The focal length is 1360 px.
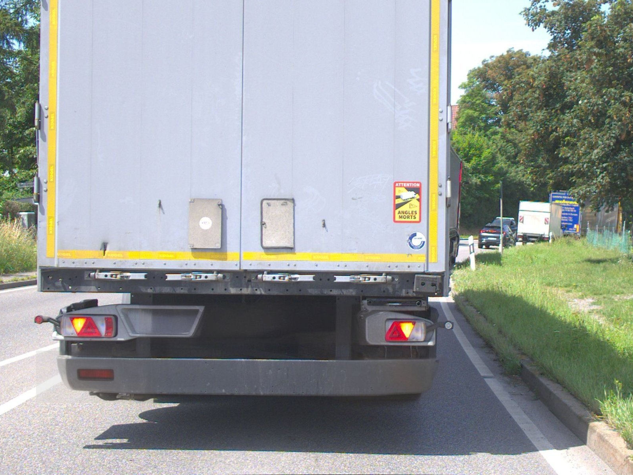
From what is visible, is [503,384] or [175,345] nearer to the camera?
[175,345]

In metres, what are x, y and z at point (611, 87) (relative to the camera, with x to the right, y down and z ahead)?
(7.74, -3.92, 35.57)

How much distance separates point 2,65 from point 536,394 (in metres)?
31.7

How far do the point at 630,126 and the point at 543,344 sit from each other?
22533 mm

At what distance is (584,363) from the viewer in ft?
38.4

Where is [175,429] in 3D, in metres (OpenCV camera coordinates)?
(-0.99, 1.34, 9.51)

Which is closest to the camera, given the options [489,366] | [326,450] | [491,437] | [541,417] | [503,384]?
[326,450]

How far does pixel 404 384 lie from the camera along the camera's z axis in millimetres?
8357

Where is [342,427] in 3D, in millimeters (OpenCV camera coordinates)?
(182, 1341, 9631)

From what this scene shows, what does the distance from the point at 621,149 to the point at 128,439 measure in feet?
92.8

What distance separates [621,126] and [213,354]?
27.8 m

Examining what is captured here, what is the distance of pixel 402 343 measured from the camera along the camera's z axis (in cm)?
836

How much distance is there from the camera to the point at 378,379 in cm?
835

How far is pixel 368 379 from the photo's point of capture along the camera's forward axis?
8.36 meters

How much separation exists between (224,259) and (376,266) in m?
0.93

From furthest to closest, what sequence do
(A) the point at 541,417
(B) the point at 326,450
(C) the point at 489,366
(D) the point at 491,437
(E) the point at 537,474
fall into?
(C) the point at 489,366 > (A) the point at 541,417 > (D) the point at 491,437 > (B) the point at 326,450 > (E) the point at 537,474

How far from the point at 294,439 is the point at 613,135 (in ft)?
94.0

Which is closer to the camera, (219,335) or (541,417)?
(219,335)

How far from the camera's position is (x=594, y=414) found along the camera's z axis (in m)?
9.55

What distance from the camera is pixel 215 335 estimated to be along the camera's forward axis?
845cm

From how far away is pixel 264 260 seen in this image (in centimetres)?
825

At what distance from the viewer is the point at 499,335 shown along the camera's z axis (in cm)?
1558

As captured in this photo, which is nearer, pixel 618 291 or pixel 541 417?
pixel 541 417
